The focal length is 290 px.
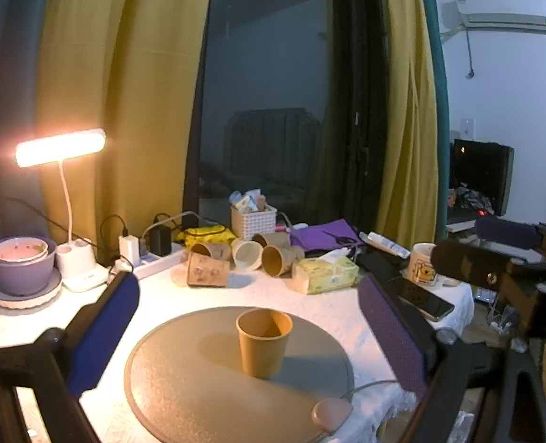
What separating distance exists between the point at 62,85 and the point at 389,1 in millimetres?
1348

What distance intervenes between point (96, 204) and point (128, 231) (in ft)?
0.33

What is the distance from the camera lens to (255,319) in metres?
0.37

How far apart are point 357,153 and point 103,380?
1.24 m

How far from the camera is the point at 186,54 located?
1.768ft

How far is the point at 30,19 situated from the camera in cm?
28.2

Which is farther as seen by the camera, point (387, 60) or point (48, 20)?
point (387, 60)

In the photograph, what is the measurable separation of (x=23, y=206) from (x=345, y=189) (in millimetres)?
1238

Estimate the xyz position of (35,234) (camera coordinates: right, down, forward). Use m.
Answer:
(-0.497, 0.041, 0.461)

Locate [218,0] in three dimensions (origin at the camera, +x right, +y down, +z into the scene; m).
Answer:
(-0.153, -0.671, 0.685)

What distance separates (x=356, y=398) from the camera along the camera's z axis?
0.31 metres

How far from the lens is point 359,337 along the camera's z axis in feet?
1.45

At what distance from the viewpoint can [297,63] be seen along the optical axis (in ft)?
3.41

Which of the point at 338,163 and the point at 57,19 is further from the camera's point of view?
the point at 338,163

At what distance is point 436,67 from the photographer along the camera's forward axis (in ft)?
3.58

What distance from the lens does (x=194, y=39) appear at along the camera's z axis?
532 mm
